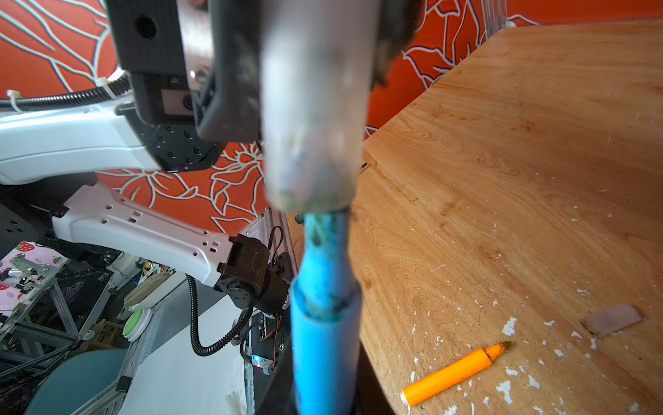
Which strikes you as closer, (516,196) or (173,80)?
(173,80)

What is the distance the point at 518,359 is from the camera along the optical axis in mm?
227

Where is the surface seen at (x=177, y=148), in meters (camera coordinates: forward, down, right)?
(0.187, -0.039, -0.118)

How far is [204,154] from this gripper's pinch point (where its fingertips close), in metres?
0.154

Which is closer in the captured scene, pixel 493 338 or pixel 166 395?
pixel 493 338

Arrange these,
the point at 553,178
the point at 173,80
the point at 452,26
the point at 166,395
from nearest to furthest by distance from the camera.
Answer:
1. the point at 173,80
2. the point at 553,178
3. the point at 166,395
4. the point at 452,26

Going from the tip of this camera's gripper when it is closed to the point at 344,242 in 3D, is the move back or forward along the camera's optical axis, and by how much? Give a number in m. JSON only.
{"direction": "back", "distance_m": 0.050}

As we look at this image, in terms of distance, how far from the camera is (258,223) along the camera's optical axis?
0.688m

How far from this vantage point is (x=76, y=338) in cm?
242.6

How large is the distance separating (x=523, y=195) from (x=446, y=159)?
0.454ft

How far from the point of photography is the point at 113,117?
0.190m

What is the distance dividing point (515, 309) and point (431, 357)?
0.338ft

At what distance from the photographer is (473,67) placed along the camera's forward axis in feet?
1.818

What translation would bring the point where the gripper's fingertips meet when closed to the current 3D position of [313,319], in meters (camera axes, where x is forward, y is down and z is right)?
(-0.047, -0.028, -0.001)

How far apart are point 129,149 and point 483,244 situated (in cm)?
40.6

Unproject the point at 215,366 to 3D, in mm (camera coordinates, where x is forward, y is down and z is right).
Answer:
(440, 294, -205)

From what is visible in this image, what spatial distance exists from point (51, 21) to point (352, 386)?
69.6 cm

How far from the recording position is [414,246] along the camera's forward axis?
0.361 metres

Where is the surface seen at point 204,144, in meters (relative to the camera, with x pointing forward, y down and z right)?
(0.178, -0.040, -0.091)

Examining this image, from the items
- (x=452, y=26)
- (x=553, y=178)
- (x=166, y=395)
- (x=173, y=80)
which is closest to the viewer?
(x=173, y=80)

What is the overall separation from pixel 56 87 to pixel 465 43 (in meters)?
0.951

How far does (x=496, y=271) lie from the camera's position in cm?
28.1

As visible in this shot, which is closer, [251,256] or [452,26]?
[251,256]

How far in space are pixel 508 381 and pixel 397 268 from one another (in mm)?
162

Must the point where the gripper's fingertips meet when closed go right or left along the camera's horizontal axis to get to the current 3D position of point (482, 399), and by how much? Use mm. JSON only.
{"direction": "right", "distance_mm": 155}

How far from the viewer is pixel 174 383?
0.476 meters

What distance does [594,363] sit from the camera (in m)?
0.202
